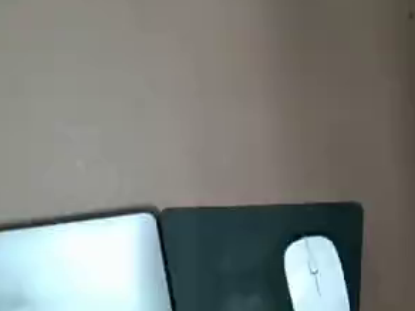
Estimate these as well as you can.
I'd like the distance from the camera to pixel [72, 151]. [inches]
The camera is separated from pixel [72, 151] by 21.7 inches.
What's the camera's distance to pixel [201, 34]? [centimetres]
Measured from the camera, pixel [201, 34] is 52.4 centimetres away.
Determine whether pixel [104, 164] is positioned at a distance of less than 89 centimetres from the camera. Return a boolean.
true
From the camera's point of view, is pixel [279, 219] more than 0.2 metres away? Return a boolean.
true
